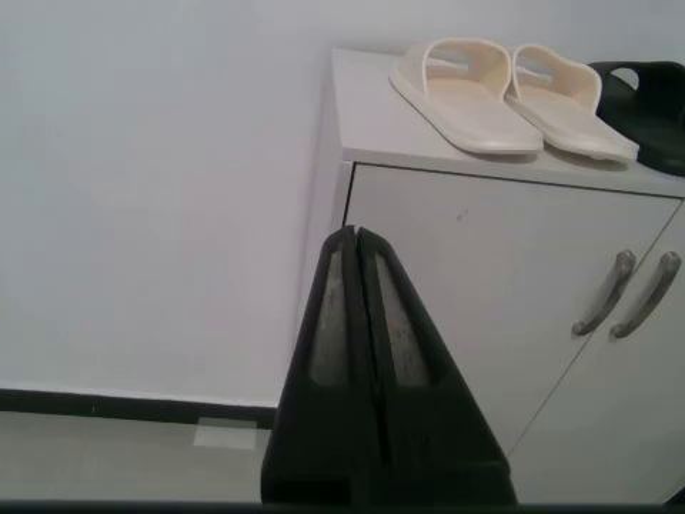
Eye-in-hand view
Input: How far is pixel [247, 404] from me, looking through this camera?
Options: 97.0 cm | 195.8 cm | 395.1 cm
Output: 97.0 cm
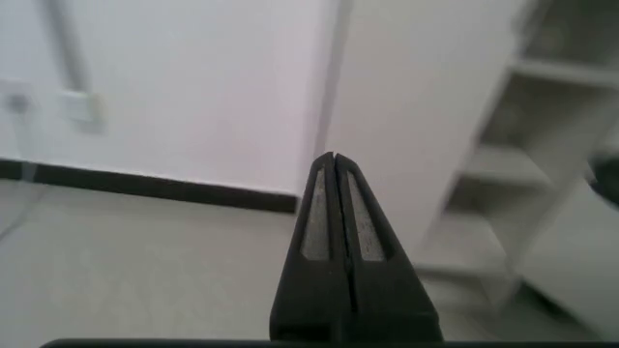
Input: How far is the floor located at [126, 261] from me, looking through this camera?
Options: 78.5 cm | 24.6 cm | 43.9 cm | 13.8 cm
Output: 78.5 cm
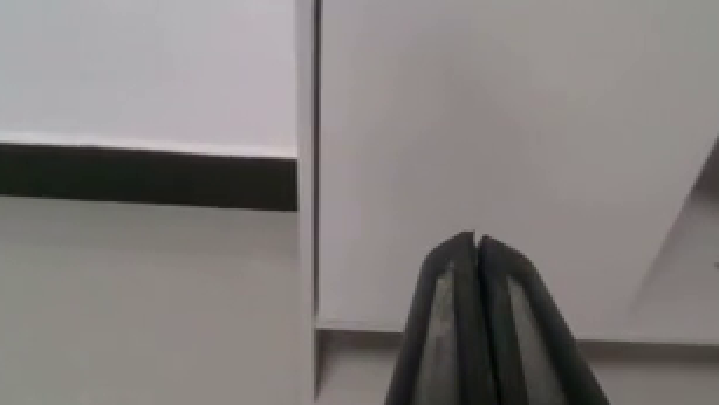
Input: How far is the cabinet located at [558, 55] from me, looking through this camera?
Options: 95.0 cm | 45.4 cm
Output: 45.4 cm
